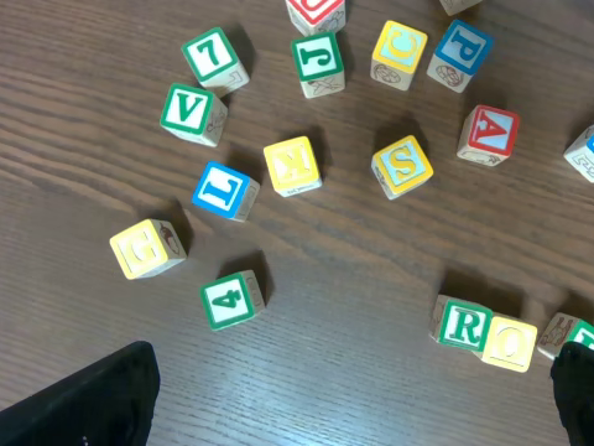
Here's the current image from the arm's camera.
[request] Using only one horizontal arrow key, which one, left or right, walks a crosshair from the green-lettered cube @ (232, 296) onto the yellow-topped cube @ (402, 169)?
[reply] Right
[request] Approaching the yellow-faced block @ (512, 333) to sweep it apart from the yellow-topped cube @ (402, 169): come at it from the left or right, in camera terms?
[reply] Left
[request] Going by the picture, should the yellow cube @ (146, 247) be shifted right or left to make it less off-centre?
[reply] Right
[request] If a robot mixed up left and right and fetched what it thought was the right one of the green-lettered cube @ (232, 296) and the yellow-faced block @ (512, 333) in this image, which would it bring, the green-lettered cube @ (232, 296) or the yellow-faced block @ (512, 333)?
[reply] The green-lettered cube
[request] To centre the yellow cube @ (146, 247) in a zoomed-in view, which direction should the image itself be dragged, left or right?
[reply] Right
